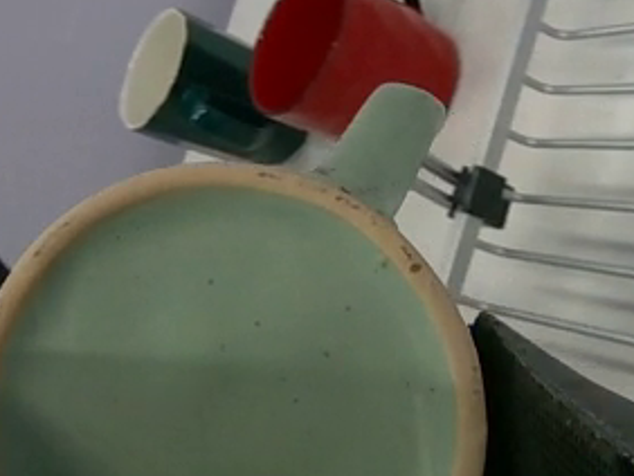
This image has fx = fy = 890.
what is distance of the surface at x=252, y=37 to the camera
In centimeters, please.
Approximately 71.7 centimeters.
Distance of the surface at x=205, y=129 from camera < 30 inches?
Yes.
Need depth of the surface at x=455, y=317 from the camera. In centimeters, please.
Approximately 12.1 centimeters.
